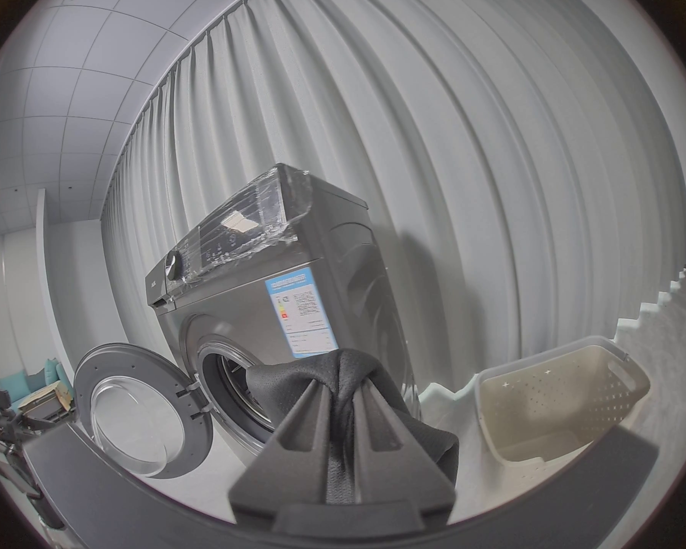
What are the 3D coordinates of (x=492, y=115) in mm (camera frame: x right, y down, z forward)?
(540, -564, 481)

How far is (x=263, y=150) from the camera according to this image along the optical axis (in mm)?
829

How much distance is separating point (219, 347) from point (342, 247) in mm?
306

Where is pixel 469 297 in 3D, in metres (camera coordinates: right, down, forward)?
(0.503, 0.091, 0.709)

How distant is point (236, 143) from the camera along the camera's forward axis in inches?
34.42

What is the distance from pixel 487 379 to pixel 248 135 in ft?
4.32

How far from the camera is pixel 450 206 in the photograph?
66.5 centimetres

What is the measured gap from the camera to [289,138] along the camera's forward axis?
28.74 inches

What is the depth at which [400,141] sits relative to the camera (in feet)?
2.00

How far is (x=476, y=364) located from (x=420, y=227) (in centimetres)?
64.9

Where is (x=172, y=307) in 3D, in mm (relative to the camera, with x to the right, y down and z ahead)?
(-404, 80, 374)

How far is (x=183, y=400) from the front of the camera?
38.9cm

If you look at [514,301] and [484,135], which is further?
[514,301]

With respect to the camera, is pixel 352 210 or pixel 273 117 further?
pixel 273 117

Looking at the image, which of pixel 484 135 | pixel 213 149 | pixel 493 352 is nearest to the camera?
pixel 484 135

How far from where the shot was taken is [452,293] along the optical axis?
0.68 meters

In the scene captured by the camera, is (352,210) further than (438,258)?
No

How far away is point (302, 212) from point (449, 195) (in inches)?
25.85

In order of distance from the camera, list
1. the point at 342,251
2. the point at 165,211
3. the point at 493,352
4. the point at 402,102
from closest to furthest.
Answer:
1. the point at 342,251
2. the point at 402,102
3. the point at 493,352
4. the point at 165,211

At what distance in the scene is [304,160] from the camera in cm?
75.2

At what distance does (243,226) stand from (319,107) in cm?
73.3

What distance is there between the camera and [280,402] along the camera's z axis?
0.09m

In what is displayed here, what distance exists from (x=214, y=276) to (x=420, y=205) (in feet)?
2.10
